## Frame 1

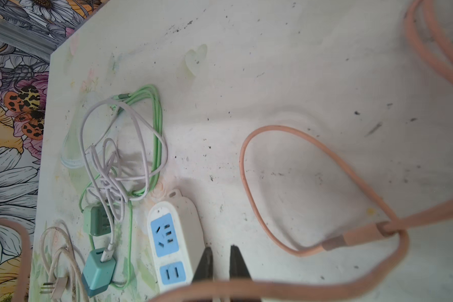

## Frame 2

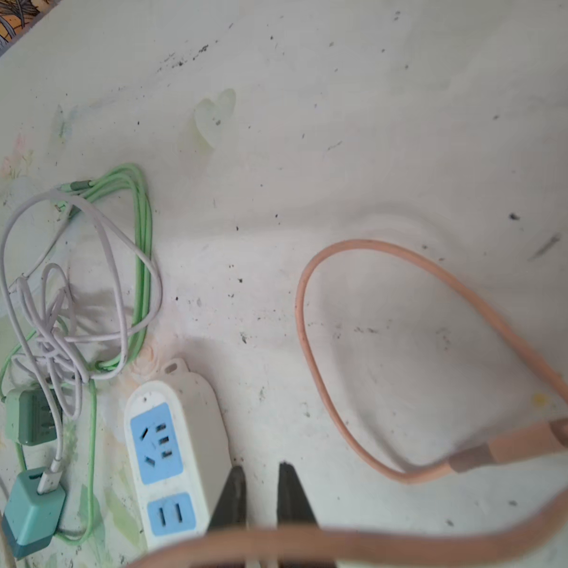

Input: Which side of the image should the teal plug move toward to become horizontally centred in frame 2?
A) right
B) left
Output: A
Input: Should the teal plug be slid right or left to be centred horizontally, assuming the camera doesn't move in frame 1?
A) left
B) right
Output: B
